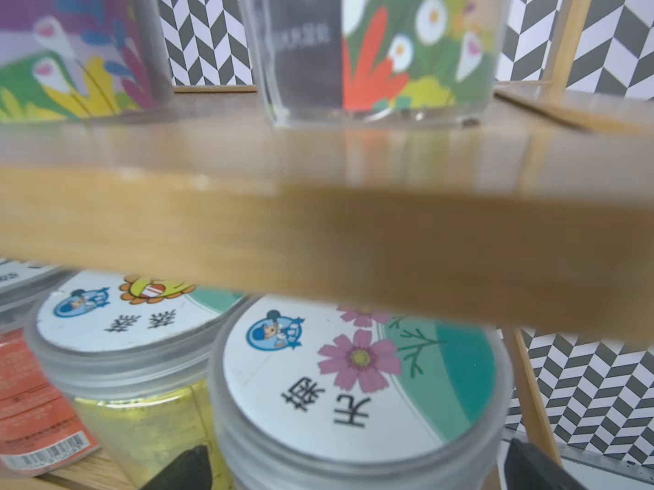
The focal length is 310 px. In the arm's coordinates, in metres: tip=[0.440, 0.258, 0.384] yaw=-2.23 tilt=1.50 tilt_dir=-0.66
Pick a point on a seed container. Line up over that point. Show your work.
Seed container: pixel (357, 375)
Where the gripper would land: (342, 458)
Offset right in the picture ≈ 0.005 m
Offset up in the picture ≈ 0.002 m
Picture right, in the arm's axes = (cos(yaw), sin(yaw)) = (cos(-2.23), sin(-2.23)) = (-0.612, -0.790)
Picture up, in the arm's axes = (-sin(yaw), cos(yaw)) = (0.790, -0.612)
Move = offset right × picture right + offset up × picture up = 0.005 × (-0.612, -0.790) + 0.002 × (0.790, -0.612) = (-0.001, -0.005) m
New position = tip + move = (0.440, 0.258) + (-0.001, -0.005) = (0.439, 0.253) m
Distance to move = √((-0.001)² + (-0.005)²) = 0.005 m
Lined up already (within 0.02 m)? 0.005 < 0.02, so yes
